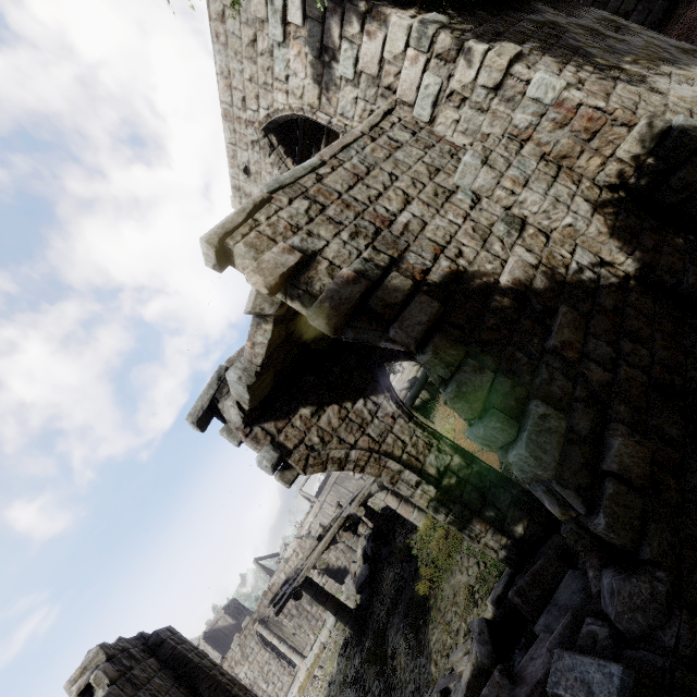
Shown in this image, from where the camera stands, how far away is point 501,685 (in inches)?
153

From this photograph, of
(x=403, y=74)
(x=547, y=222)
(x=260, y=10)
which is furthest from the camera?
(x=260, y=10)

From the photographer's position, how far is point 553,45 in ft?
20.4

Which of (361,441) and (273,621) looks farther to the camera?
(273,621)

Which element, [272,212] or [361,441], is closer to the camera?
[272,212]

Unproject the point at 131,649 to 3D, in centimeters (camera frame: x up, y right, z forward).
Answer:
(-704, -508, 815)

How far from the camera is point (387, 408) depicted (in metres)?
6.89

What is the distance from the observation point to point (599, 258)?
5168 mm

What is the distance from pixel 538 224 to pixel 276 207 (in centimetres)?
394

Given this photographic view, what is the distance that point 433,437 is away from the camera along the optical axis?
666 centimetres

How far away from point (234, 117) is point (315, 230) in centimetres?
656

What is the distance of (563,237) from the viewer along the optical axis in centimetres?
528

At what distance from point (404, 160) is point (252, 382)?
438 centimetres

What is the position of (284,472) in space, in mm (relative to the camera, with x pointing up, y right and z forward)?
(-2190, -1129, 6176)

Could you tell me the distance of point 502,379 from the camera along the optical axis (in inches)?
149

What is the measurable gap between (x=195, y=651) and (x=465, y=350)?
11.7m

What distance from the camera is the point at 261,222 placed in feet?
14.6

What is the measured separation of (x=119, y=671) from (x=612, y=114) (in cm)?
1332

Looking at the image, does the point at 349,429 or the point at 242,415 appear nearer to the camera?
the point at 242,415

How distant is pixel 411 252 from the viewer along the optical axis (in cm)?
462

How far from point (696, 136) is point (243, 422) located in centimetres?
791

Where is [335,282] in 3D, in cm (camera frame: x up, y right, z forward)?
(74, -14, 392)

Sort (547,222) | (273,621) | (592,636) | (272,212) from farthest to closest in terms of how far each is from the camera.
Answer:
(273,621)
(547,222)
(272,212)
(592,636)
